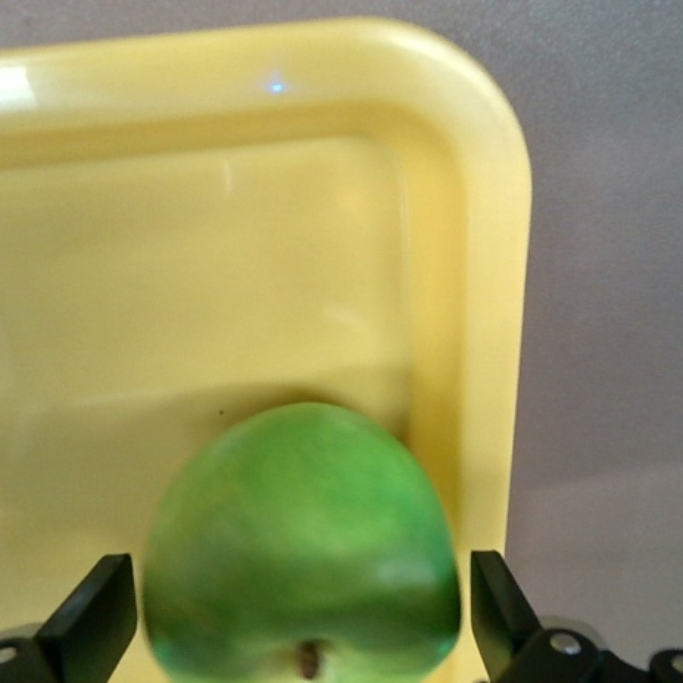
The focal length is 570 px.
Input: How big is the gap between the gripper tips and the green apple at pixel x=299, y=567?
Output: About 4.4 cm.
